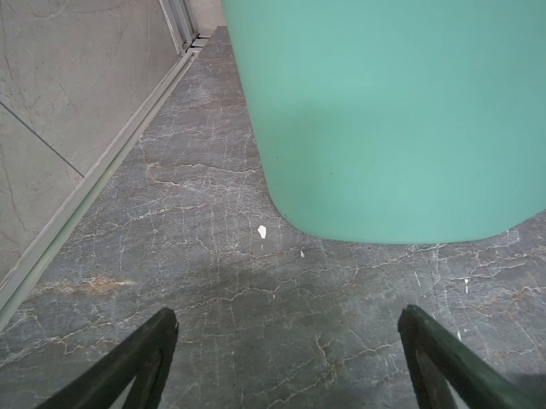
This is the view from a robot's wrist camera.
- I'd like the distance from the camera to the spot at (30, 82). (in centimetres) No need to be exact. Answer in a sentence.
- From the viewpoint of this photo, the spot at (30, 82) is 23cm away.
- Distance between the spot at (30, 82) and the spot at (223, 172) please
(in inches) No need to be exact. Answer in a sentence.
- The 3D distance between the spot at (30, 82) and the spot at (223, 172) comes to 8in.
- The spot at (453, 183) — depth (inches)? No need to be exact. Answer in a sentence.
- The distance between the lens and the spot at (453, 183) is 4in.
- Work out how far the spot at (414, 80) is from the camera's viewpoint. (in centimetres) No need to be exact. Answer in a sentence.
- The spot at (414, 80) sits 7cm from the camera.
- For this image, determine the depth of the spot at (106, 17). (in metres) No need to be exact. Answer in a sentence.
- Looking through the camera, the spot at (106, 17) is about 0.28m away.
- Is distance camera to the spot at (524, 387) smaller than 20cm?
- yep
